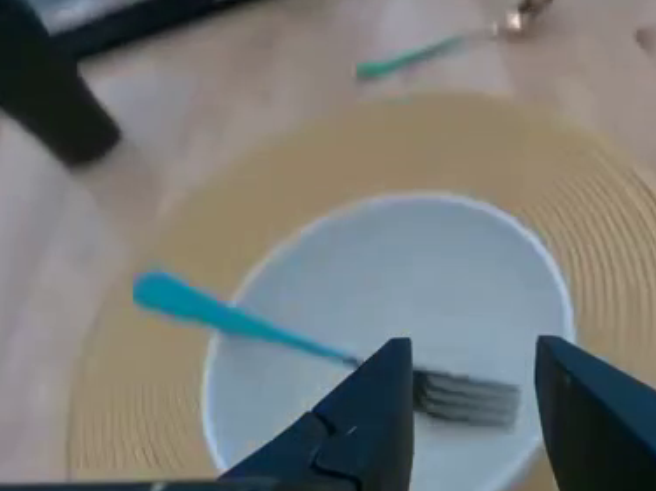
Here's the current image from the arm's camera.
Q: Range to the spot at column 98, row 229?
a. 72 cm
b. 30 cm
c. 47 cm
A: c
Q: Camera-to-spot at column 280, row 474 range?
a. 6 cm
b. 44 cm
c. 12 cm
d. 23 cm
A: a
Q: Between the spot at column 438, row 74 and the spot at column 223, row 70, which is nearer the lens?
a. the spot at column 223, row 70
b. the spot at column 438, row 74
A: b
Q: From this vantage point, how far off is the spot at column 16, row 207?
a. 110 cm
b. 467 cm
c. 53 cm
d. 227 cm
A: c
